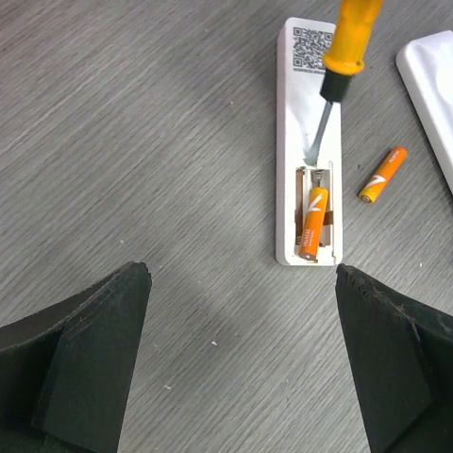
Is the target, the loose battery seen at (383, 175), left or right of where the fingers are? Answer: right
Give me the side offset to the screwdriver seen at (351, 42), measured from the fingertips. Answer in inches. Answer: 1.8 inches right
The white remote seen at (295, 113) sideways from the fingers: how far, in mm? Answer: 30 millimeters right
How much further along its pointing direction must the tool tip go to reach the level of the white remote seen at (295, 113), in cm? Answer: roughly 10.6 centimeters
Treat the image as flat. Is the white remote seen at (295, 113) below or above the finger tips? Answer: above
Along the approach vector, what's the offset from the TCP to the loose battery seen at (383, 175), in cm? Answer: roughly 9.4 centimeters
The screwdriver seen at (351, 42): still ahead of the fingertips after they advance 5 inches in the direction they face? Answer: no
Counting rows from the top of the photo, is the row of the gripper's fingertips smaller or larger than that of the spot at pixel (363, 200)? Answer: larger
